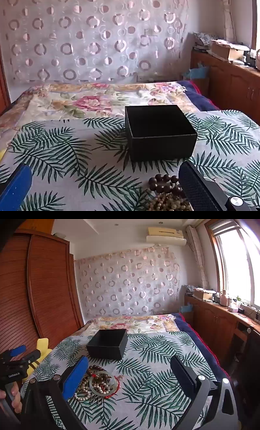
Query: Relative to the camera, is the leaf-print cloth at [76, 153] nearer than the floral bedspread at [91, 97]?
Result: yep
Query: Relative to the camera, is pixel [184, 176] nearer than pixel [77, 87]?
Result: yep
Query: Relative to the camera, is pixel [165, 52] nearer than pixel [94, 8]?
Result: nope
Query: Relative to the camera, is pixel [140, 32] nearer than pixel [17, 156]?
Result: nope
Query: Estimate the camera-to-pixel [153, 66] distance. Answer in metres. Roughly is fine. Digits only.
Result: 2.3
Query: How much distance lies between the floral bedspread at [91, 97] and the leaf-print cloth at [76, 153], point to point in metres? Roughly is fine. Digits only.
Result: 1.0
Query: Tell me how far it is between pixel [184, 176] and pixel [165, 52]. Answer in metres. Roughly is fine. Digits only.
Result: 2.3
